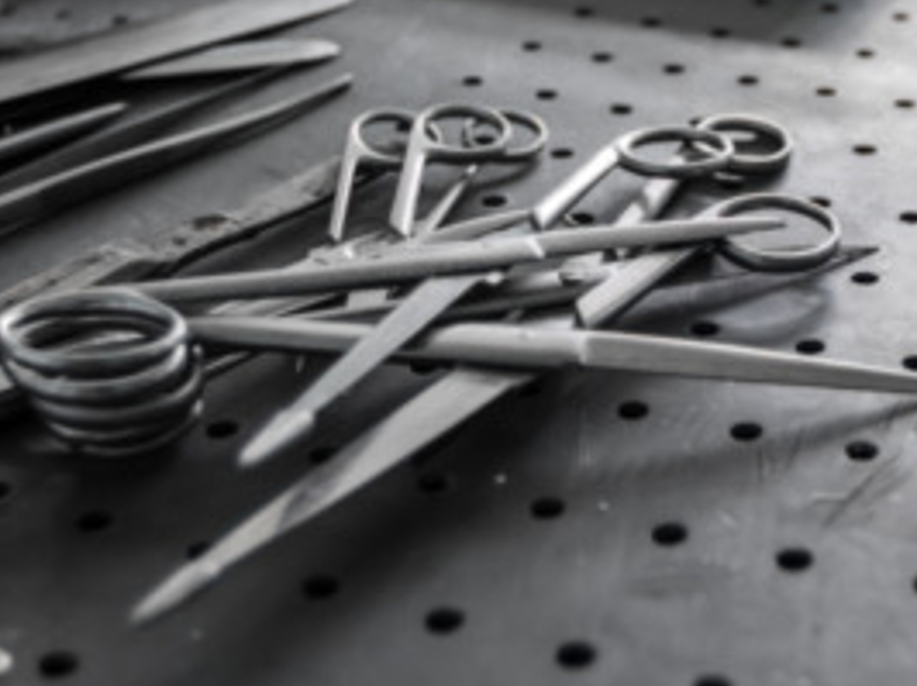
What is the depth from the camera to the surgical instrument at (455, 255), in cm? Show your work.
Edge pixels: (157, 300), (781, 218)
True span across the view ≈ 21.4 cm
Span in the image = √((781 − 157)² + (300 − 218)²) = 629 px
Focal length ≈ 1740 px
Distance = focal length × true span ÷ span in the image = 1740 × 21.4 ÷ 629 = 59.2 cm
